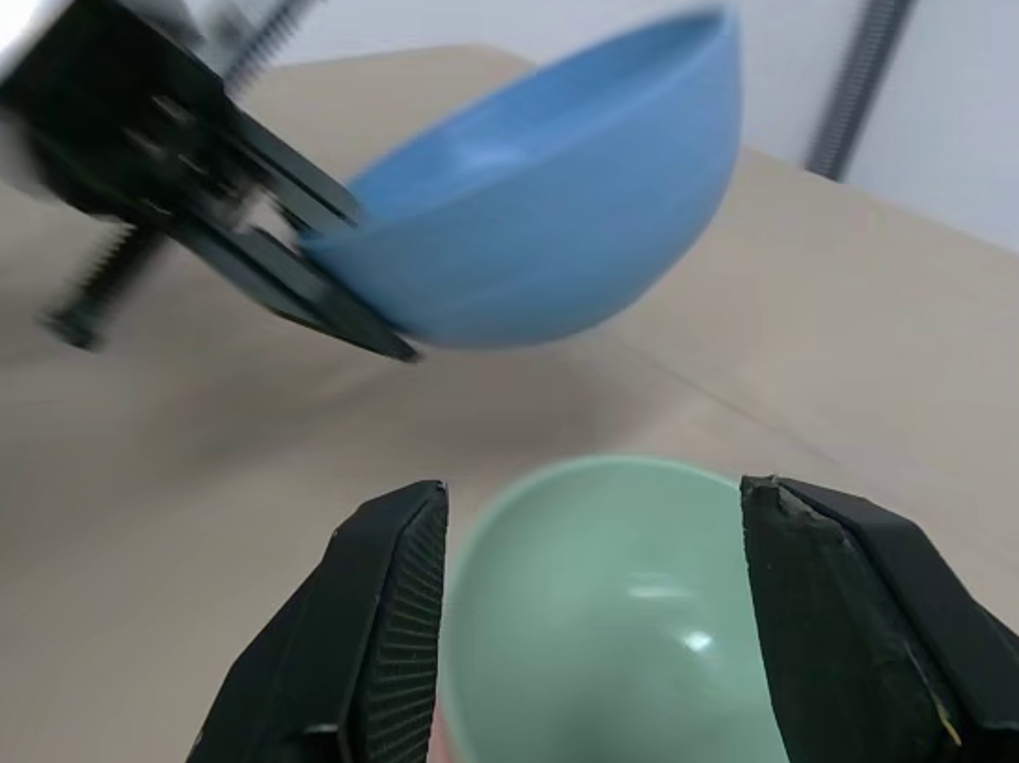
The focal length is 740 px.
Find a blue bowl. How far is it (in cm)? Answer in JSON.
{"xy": [526, 181], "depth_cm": 17.6}
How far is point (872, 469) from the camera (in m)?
0.353
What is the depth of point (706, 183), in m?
0.208
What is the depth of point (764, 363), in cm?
40.8
